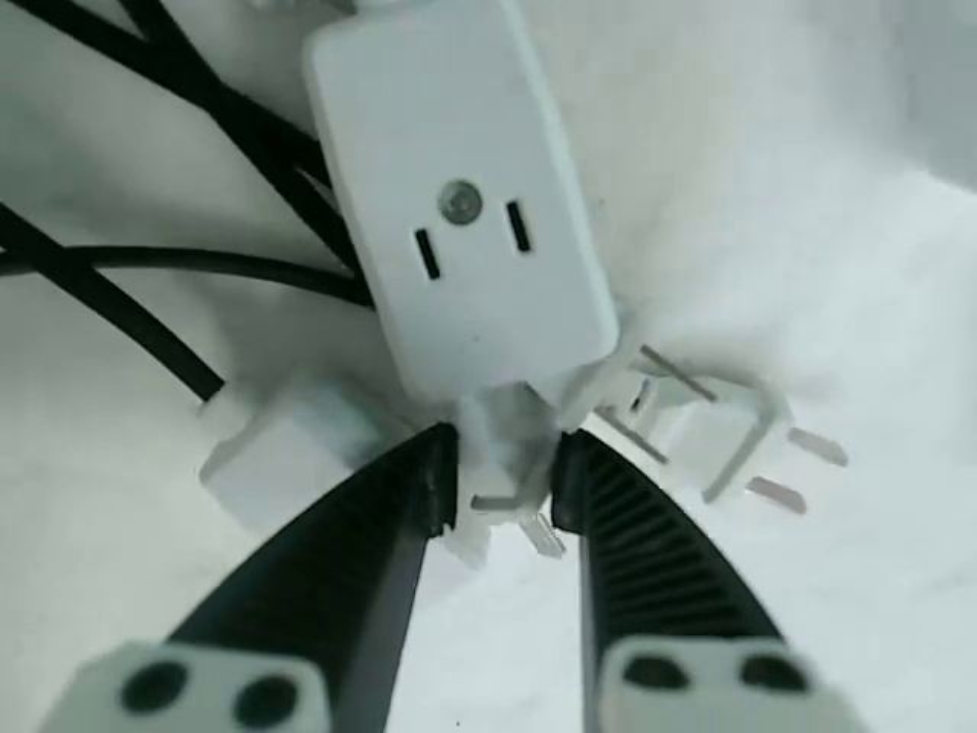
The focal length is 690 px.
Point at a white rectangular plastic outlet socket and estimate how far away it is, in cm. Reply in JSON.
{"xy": [460, 197], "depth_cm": 8.9}
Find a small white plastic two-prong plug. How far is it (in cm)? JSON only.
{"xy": [507, 486], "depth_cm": 12.4}
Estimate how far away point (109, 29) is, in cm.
10.0
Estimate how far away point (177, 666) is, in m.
0.074
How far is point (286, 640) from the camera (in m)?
0.082
